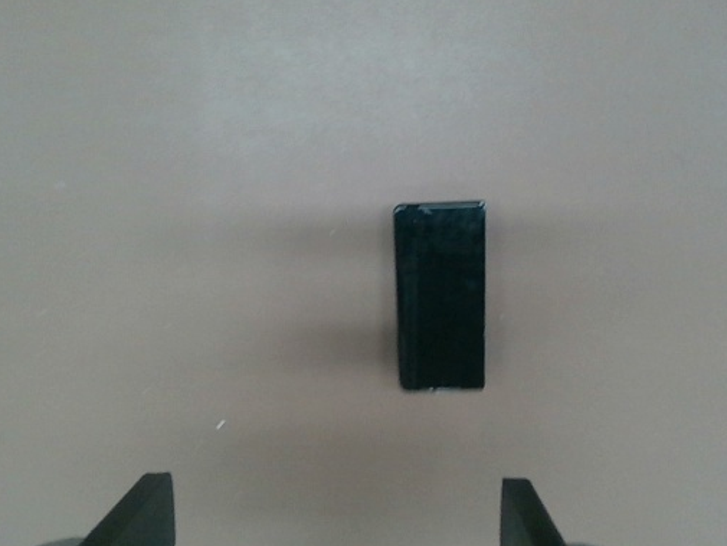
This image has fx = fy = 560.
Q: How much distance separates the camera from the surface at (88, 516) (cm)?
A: It's 50.5 cm away.
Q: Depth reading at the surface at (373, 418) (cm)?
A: Maybe 47.9 cm.
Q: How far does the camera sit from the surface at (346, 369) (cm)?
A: Maybe 46.9 cm.
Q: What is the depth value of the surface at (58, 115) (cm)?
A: About 42.7 cm.
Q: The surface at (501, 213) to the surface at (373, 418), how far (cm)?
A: Best guess: 20.4 cm.
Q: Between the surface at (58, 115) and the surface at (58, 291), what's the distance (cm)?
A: Somewhere around 13.8 cm.
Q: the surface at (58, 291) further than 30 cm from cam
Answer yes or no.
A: Yes.
